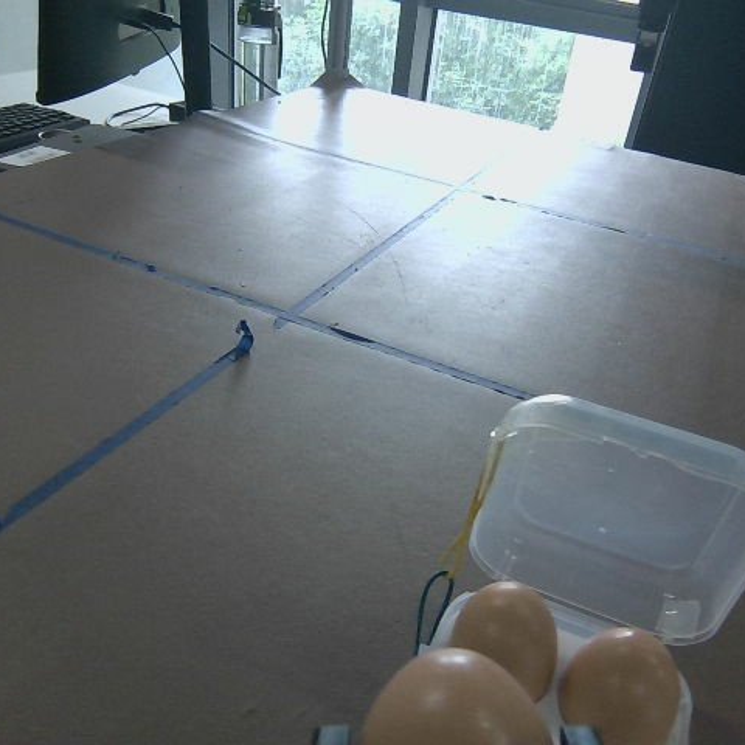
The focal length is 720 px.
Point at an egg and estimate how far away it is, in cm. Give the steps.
Location: (620, 683)
Opposite edges: (559, 686), (679, 686)
Apparent span = 679 - 559 = 120 px
Real span: about 4.2 cm
Depth = focal length * real span / apparent span = 720 * 4.2 / 120 = 25.2 cm
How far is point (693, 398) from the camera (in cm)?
54.2
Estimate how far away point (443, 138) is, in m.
1.085
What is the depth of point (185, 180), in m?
0.807
